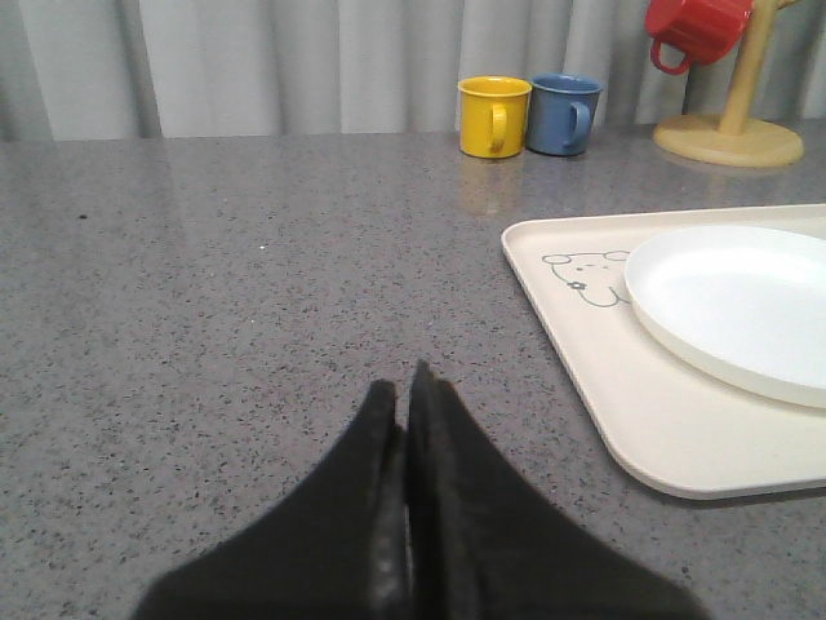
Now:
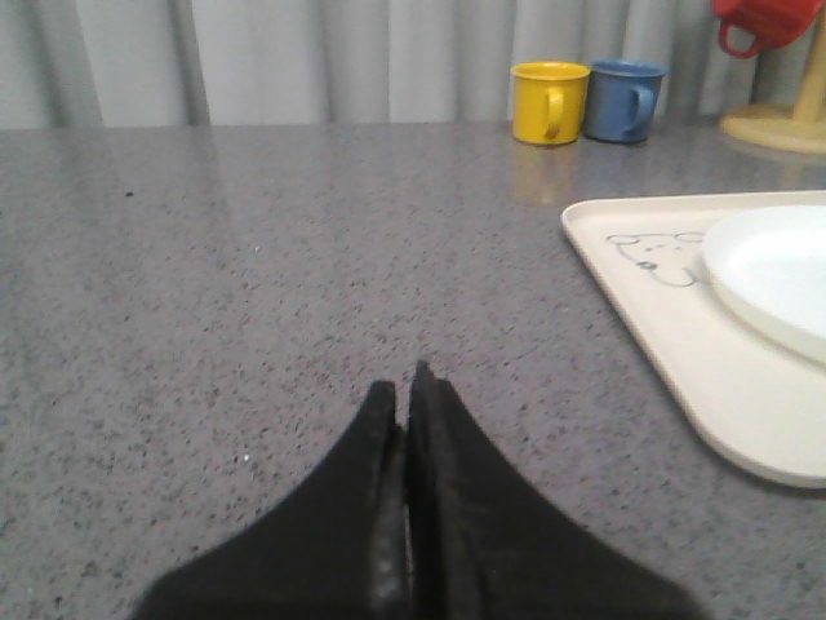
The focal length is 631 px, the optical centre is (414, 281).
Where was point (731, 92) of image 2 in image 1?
[665, 102]
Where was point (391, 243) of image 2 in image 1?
[342, 266]
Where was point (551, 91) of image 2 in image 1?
[495, 107]
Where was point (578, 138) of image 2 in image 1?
[522, 151]
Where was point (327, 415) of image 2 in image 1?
[280, 446]
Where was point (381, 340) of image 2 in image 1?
[332, 368]
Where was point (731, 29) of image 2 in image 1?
[663, 46]
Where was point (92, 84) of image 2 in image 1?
[40, 98]
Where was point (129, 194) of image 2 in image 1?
[83, 217]
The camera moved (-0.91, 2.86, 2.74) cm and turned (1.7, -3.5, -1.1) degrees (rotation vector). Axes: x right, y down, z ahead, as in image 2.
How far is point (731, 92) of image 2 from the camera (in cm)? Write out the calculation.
Same point in image 1: (665, 102)
Lens distortion: small
Corrected for the turn = (665, 102) rotated by (-1.7, 3.5, 1.1) degrees = (712, 123)
Parallax in y = 123 - 92 = 31 px
Pixels from centre = 123 - 281 = -158 px
Depth = (focal length * move down - pixels from centre * move ahead) / parallax = (631 * 2.86 - (-158) * 2.74) / 31 = (1804.66 - (-432.92)) / 31 = 2237.58 / 31 = 72.2 cm
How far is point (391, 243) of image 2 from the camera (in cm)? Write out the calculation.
Same point in image 1: (342, 266)
Lens distortion: small
Corrected for the turn = (342, 266) rotated by (-1.7, 3.5, 1.1) degrees = (381, 284)
Parallax in y = 284 - 243 = 41 px
Pixels from centre = 284 - 281 = 3 px
Depth = (focal length * move down - pixels from centre * move ahead) / parallax = (631 * 2.86 - 3 * 2.74) / 41 = (1804.66 - 8.22) / 41 = 1796.44 / 41 = 43.8 cm
